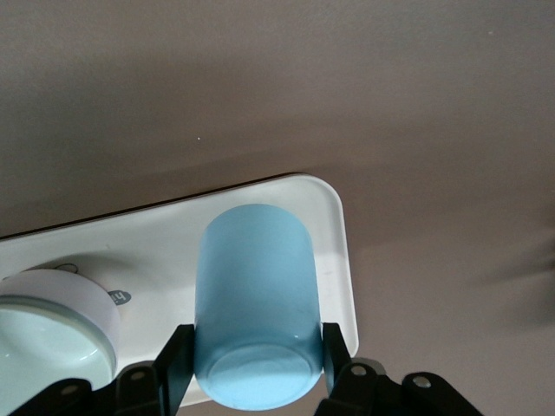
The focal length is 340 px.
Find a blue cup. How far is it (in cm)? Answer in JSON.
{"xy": [257, 303], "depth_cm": 13.7}
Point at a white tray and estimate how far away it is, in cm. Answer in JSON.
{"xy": [334, 234], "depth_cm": 28.0}
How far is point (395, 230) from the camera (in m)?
0.288
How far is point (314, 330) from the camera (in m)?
0.138
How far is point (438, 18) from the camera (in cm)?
21.6
